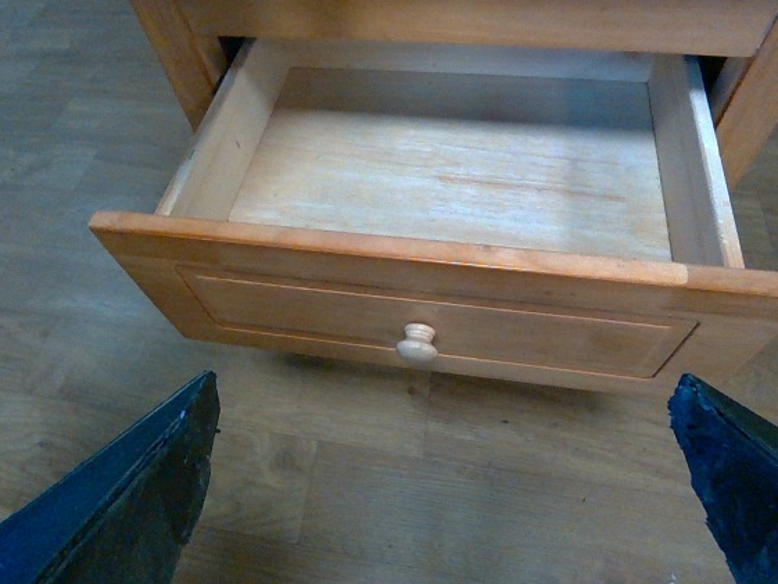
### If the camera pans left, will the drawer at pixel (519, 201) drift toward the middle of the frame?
no

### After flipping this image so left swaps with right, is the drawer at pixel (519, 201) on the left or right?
left

